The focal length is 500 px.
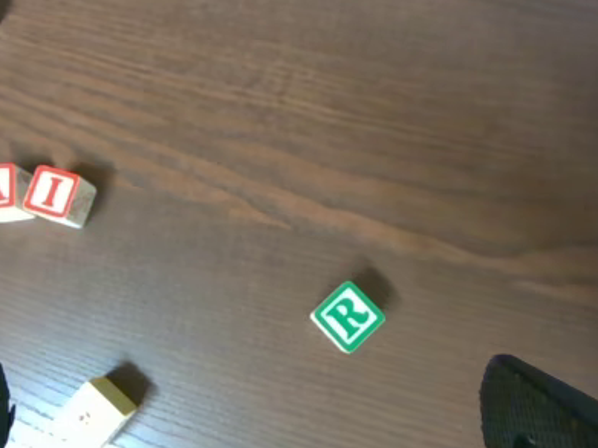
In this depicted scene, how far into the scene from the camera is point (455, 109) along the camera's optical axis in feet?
1.13

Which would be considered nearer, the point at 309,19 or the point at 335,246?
the point at 335,246

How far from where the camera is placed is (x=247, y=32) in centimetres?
35.1

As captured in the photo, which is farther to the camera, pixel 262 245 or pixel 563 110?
pixel 563 110

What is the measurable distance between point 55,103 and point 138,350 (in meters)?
0.19

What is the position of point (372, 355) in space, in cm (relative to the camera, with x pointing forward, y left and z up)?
(30.9, -4.3, -8.0)

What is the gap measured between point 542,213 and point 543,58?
0.11 metres

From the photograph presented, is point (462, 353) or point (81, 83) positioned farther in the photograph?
point (81, 83)

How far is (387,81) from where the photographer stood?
346 millimetres

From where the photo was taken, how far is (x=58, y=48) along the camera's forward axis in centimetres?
34.5

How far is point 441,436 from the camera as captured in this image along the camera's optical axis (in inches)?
11.88

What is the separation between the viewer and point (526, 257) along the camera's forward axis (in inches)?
12.77

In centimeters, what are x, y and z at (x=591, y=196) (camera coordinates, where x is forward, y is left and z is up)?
(33.4, -18.1, 1.7)

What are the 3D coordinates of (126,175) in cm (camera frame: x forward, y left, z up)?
(32.7, 11.9, 3.3)

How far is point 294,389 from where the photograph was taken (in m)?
0.30

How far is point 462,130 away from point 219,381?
0.23 m

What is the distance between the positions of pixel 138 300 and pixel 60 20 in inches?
8.64

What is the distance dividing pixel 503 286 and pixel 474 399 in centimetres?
7.0

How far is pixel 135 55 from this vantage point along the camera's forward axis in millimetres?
345

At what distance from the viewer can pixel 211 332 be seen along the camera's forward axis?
30.9 cm

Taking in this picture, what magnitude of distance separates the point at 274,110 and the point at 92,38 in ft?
0.48
